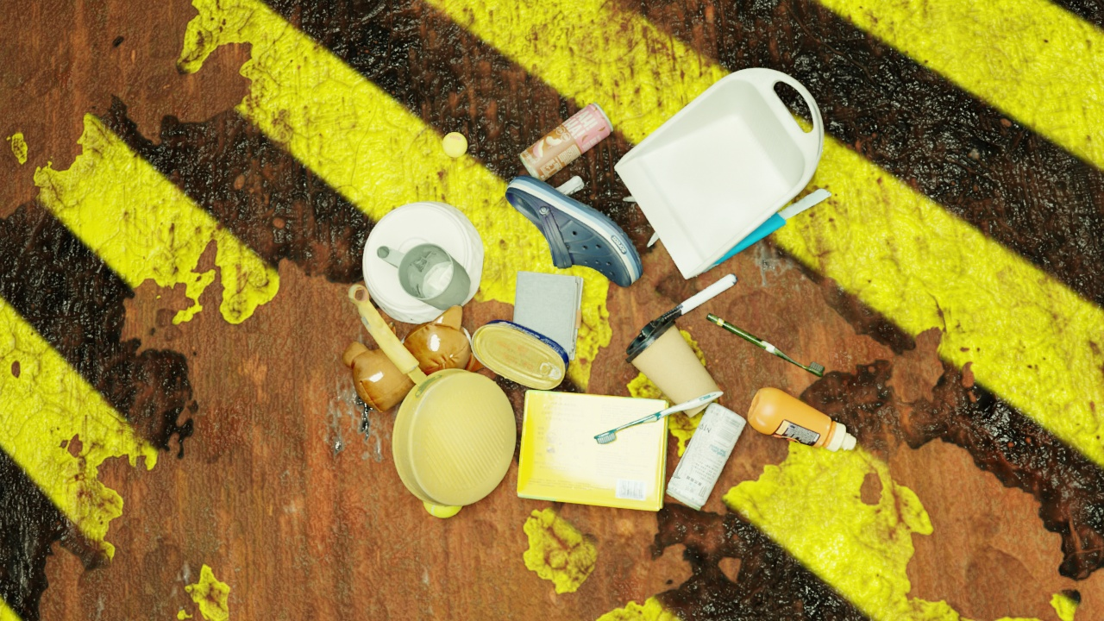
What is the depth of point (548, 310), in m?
1.198
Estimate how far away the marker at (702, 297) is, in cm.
119.1
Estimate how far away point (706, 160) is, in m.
1.068
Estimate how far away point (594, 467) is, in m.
1.120
